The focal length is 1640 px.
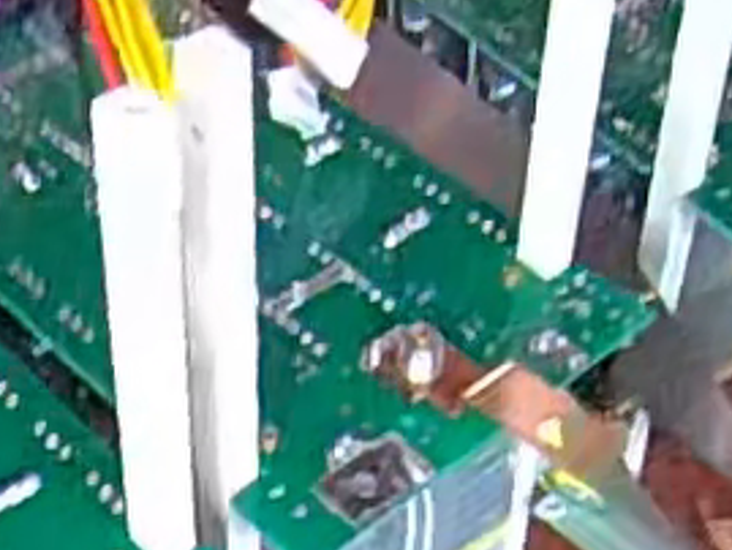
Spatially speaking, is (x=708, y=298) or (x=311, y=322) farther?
(x=708, y=298)

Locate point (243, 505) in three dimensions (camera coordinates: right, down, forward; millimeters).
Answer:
(-30, 56, 403)

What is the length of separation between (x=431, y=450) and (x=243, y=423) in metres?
0.050

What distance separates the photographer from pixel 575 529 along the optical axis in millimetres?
516

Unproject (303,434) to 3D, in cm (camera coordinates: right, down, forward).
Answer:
(-1.6, 4.0, 41.8)

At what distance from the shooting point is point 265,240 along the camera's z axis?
467 millimetres

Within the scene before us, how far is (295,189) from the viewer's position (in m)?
0.486

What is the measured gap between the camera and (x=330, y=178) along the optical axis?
1.611 feet

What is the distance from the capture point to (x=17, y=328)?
0.449m

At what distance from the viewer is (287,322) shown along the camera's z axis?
44.5 centimetres

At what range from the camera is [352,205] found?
482mm

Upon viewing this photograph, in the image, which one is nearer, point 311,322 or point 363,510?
point 363,510

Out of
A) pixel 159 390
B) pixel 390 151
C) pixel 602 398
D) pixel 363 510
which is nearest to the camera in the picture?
pixel 159 390

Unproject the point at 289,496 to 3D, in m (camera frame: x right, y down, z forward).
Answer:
(-0.019, 0.054, 0.402)

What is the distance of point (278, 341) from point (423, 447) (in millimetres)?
52

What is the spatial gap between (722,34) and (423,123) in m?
0.286

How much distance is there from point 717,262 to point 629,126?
0.093 m

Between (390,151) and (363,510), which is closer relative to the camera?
(363,510)

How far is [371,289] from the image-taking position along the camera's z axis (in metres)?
0.460

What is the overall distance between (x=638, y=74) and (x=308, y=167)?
0.344 feet

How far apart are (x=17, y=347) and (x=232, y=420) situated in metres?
0.080

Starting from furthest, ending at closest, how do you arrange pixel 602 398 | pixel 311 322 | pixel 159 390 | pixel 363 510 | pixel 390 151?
pixel 602 398
pixel 390 151
pixel 311 322
pixel 363 510
pixel 159 390

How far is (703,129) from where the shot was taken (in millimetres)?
492
